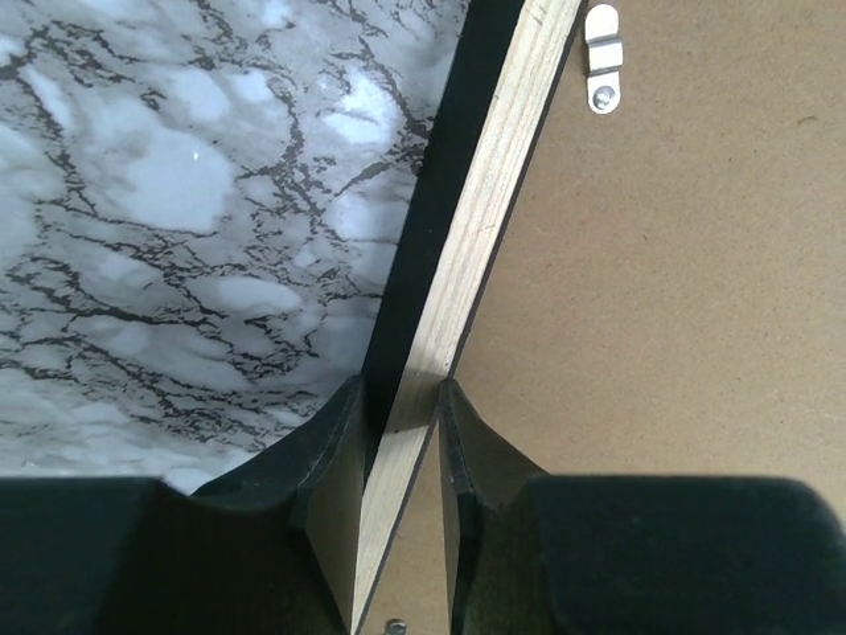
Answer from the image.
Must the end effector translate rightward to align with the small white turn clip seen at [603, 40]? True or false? True
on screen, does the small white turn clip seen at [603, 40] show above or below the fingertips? Above
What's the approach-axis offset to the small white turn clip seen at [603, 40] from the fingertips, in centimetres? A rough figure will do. Around 7 cm
